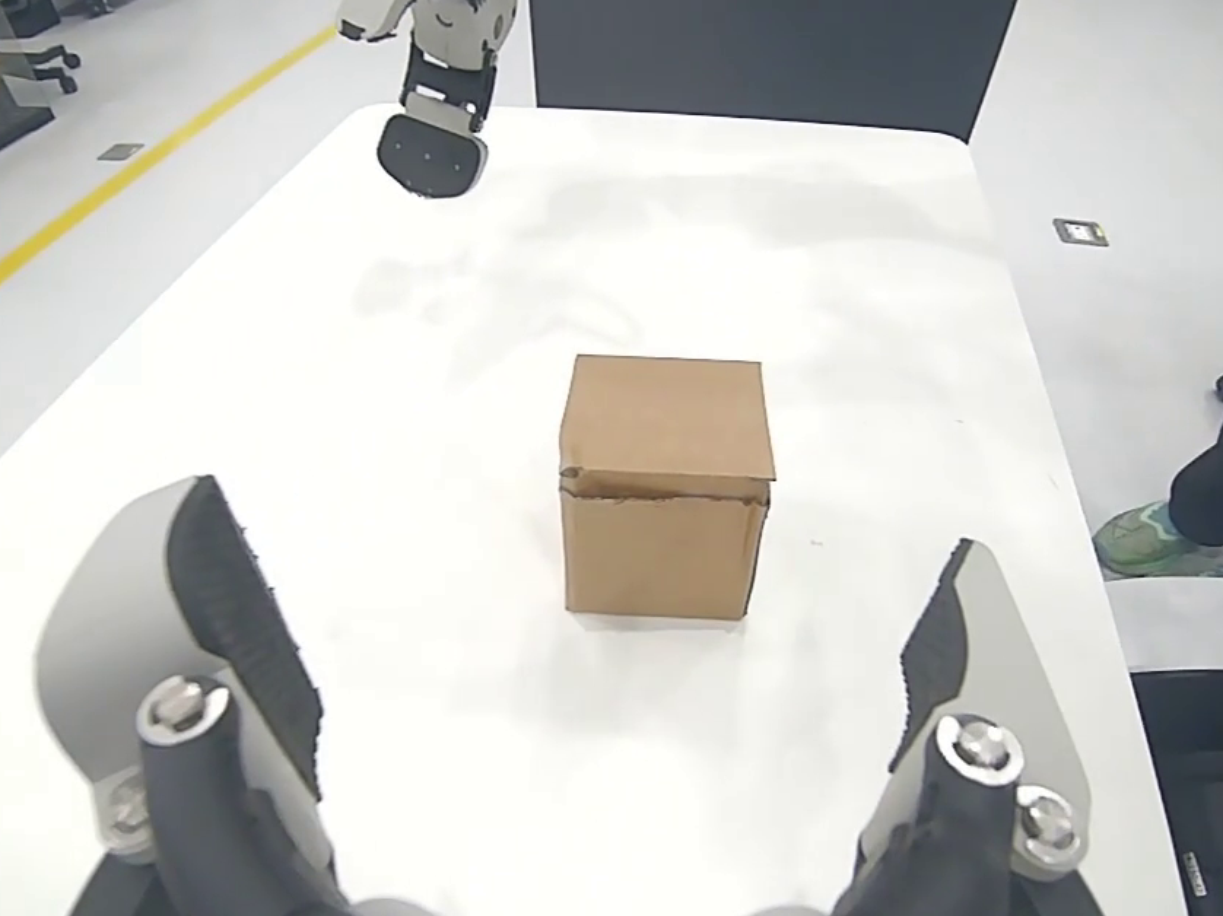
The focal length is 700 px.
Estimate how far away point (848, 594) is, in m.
0.313
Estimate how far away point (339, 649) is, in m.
0.306
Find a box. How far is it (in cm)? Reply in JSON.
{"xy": [663, 445], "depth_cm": 25.9}
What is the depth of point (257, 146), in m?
2.262
